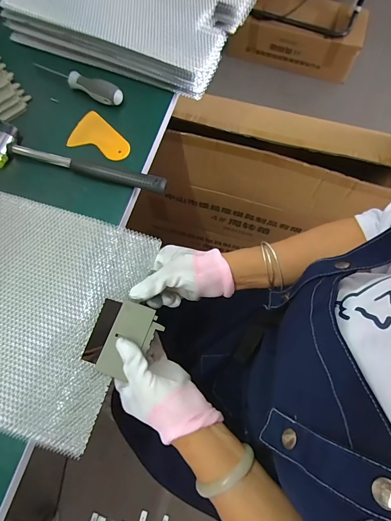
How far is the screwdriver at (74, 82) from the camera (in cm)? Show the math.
Opposite edges: (34, 63), (123, 102)
Actual span parallel to the image plane ≈ 14.7 cm
Apparent span = √((123 − 34)² + (102 − 63)²) = 97 px
Focal length ≈ 310 px
Distance from the camera = focal length × actual span / apparent span = 310 × 14.7 / 97 = 47.0 cm
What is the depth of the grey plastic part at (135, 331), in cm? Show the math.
Opposite edges: (147, 307), (114, 378)
Actual span parallel to the image plane ≈ 9.1 cm
Apparent span = √((147 − 114)² + (378 − 307)²) = 78 px
Distance from the camera = focal length × actual span / apparent span = 310 × 9.1 / 78 = 36.2 cm
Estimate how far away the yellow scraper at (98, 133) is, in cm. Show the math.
Opposite edges: (81, 118), (125, 159)
Actual span parallel to the image plane ≈ 8.7 cm
Apparent span = √((125 − 81)² + (159 − 118)²) = 60 px
Distance from the camera = focal length × actual span / apparent span = 310 × 8.7 / 60 = 45.0 cm
